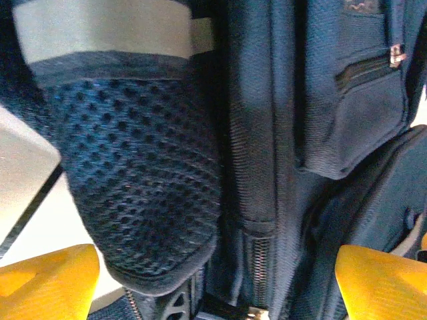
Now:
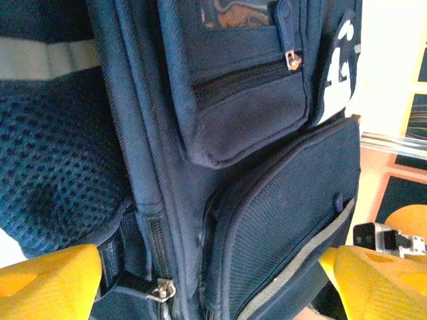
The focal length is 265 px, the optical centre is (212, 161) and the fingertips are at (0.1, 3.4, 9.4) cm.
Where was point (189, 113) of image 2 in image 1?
[327, 110]
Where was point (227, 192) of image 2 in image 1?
[328, 206]
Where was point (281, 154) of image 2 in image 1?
[380, 163]
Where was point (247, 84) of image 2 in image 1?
[357, 80]
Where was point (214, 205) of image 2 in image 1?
[313, 222]
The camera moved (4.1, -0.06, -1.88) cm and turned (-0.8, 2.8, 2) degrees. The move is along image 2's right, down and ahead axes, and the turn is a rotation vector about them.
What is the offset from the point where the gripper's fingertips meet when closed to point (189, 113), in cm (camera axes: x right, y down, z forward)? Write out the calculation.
Same point in image 1: (327, 110)
Lens distortion: small
With the camera's turn undone = (327, 110) rotated by (0.8, -2.8, -2) degrees = (310, 103)
Parallax in x = 310 - 189 = 121 px
Pixels from centre = 310 - 212 = 98 px
Depth = (focal length * move right - pixels from centre * move ahead) / parallax = (265 * 4.1 - 98 * (-1.88)) / 121 = (1086.5 - (-184.24)) / 121 = 1270.74 / 121 = 10.5 cm
Right of the camera = (x - centre x) * depth / focal length = (189 - 212) * 10.5 / 265 = -0.9 cm
Down from the camera = (y - centre y) * depth / focal length = (113 - 161) * 10.5 / 265 = -1.9 cm
Offset = (right, down, depth) - fingertips = (-0.9, -1.9, 10.5) - (0.1, 3.4, 9.4) = (-1.0, -5.3, 1.1) cm
If I closed now, would that point be between the fingertips? no
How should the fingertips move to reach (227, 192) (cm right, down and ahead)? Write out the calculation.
Same point in image 1: (328, 206)
Lens distortion: small
With the camera's turn undone = (328, 206) rotated by (0.8, -2.8, -2) degrees = (314, 198)
Parallax in x = 314 - 227 = 87 px
Pixels from centre = 314 - 212 = 102 px
Depth = (focal length * move right - pixels from centre * move ahead) / parallax = (265 * 4.1 - 102 * (-1.88)) / 87 = (1086.5 - (-191.76)) / 87 = 1278.26 / 87 = 14.7 cm
Right of the camera = (x - centre x) * depth / focal length = (227 - 212) * 14.7 / 265 = 0.8 cm
Down from the camera = (y - centre y) * depth / focal length = (192 - 161) * 14.7 / 265 = 1.7 cm
Offset = (right, down, depth) - fingertips = (0.8, 1.7, 14.7) - (0.1, 3.4, 9.4) = (0.7, -1.7, 5.3) cm
If I closed now, would that point be between the fingertips? no
